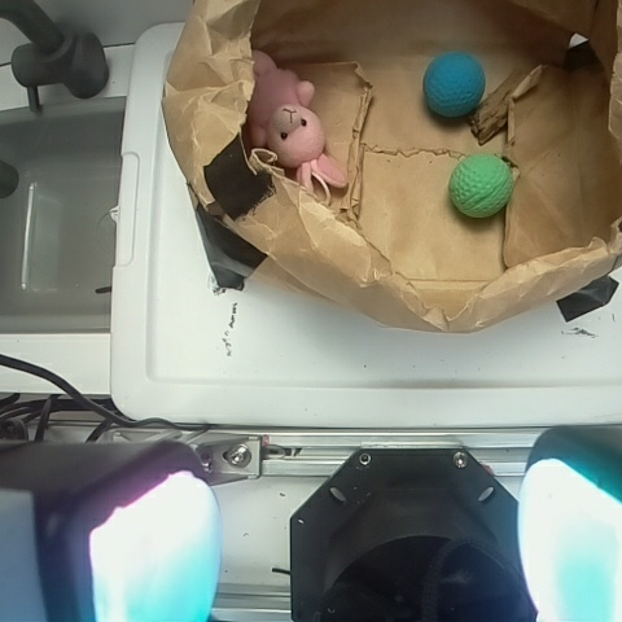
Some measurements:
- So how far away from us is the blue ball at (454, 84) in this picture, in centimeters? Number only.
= 26.7
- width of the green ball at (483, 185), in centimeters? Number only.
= 4.1
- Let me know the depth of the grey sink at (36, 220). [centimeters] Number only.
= 32.3
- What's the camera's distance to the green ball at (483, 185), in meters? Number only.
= 0.262
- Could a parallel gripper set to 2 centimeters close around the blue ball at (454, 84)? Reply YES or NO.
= NO
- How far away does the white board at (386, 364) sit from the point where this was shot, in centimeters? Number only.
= 28.7
